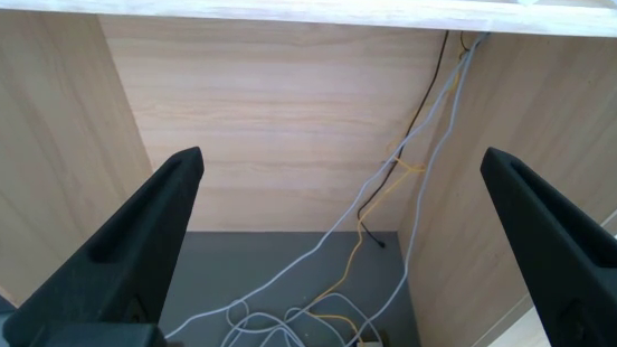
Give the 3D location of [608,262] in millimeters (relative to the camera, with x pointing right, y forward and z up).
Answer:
(71, 86, -21)

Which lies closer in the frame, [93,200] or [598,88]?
[598,88]

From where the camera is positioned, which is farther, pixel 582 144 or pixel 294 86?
pixel 294 86

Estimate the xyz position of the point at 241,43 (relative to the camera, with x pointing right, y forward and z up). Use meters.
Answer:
(-0.131, 0.727, 0.254)

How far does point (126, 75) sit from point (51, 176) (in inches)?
11.21

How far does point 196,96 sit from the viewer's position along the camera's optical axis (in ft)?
2.671

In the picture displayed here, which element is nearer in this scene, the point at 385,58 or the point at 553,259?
the point at 553,259

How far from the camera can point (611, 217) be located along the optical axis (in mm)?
423

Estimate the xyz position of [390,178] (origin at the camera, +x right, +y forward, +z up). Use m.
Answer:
(0.223, 1.011, -0.015)

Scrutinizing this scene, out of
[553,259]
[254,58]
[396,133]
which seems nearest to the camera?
[553,259]

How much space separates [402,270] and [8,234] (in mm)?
940

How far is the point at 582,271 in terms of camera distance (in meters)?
0.082

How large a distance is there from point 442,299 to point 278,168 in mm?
514

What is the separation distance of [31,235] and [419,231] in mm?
841

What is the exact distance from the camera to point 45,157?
555mm

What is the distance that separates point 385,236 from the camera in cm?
117.6

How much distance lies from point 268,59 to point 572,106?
20.88 inches

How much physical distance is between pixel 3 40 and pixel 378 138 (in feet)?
2.332

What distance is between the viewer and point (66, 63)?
59.6 centimetres

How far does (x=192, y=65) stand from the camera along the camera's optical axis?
2.484ft

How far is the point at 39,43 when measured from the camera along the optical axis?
53.7 cm

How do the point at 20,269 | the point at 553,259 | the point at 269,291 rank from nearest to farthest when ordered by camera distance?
the point at 553,259 → the point at 20,269 → the point at 269,291

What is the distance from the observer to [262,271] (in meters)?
1.091
